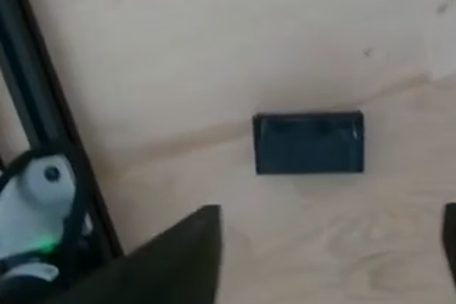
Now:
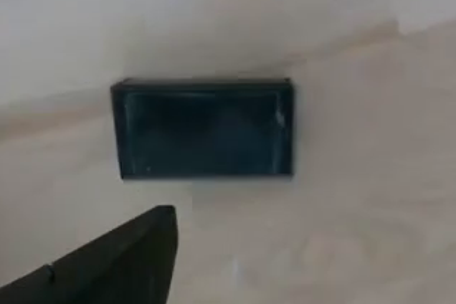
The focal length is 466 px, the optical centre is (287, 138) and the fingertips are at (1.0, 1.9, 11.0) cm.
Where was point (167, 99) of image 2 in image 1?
[286, 123]
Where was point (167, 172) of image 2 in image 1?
[284, 171]
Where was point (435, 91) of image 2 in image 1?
out of view
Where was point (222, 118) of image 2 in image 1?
[319, 135]
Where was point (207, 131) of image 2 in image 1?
[309, 144]
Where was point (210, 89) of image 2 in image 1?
[312, 117]
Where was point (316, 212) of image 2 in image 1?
[380, 199]
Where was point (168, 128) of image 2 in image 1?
[285, 142]
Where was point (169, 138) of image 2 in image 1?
[287, 147]
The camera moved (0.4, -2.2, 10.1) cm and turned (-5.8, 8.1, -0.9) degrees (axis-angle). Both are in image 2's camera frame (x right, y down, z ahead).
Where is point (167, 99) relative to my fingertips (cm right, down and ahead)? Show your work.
Same point in image 1: (286, 123)
Lens distortion: small
Corrected for the turn = (286, 123) rotated by (5.8, -8.1, 0.9) degrees = (220, 74)
Parallax in x = 220 − 167 = 53 px
Pixels from centre = 220 − 287 = -67 px
Depth = (focal length × move right − pixels from centre × move ahead) / parallax = (466 × 0.4 − (-67) × 10.1) / 53 = (186.4 − (-676.7)) / 53 = 863.1 / 53 = 16.3 cm
Right of the camera = (x − centre x) × depth / focal length = (167 − 287) × 16.3 / 466 = -4.2 cm
Down from the camera = (y − centre y) × depth / focal length = (99 − 138) × 16.3 / 466 = -1.4 cm
Offset = (right, down, depth) − fingertips = (-4.2, -1.4, 16.3) − (1.0, 1.9, 11.0) = (-5.2, -3.3, 5.3) cm
Would the fingertips close on that exact spot? no
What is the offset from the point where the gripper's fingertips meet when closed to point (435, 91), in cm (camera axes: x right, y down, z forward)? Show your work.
Same point in image 1: out of view, so can't triangulate
Estimated depth ≈ 17.9 cm
Right of the camera = (x − centre x) × depth / focal length = (435 − 287) × 17.9 / 466 = 5.7 cm
Down from the camera = (y − centre y) × depth / focal length = (91 − 138) × 17.9 / 466 = -1.8 cm
Offset = (right, down, depth) − fingertips = (5.7, -1.8, 17.9) − (1.0, 1.9, 11.0) = (4.7, -3.7, 6.9) cm
Would the fingertips close on that exact spot? no
